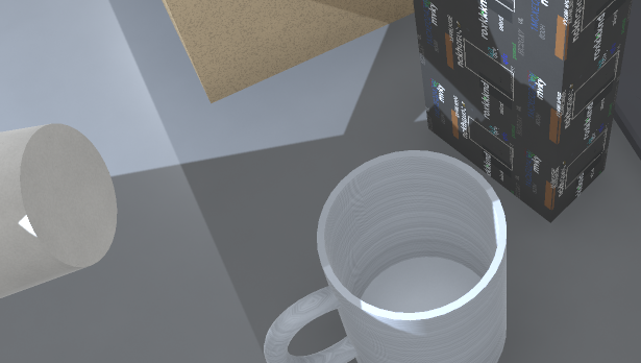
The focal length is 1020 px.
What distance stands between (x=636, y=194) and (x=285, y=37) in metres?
0.203

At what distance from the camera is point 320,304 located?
1.337ft

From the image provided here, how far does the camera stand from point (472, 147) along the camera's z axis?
0.513m

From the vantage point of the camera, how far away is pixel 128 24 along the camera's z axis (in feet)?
2.009

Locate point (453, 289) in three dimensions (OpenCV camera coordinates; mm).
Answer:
(64, 52, 490)

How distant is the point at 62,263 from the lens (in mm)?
345

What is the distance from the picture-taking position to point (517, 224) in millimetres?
507

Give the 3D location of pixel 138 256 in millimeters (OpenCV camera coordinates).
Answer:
(-94, 39, 532)

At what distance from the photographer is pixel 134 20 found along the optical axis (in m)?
0.613

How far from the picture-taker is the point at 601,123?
1.528 ft

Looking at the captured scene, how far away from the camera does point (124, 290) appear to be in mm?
523

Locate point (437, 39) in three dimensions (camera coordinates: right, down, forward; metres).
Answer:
(0.053, -0.064, 0.460)

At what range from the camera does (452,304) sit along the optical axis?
15.13 inches
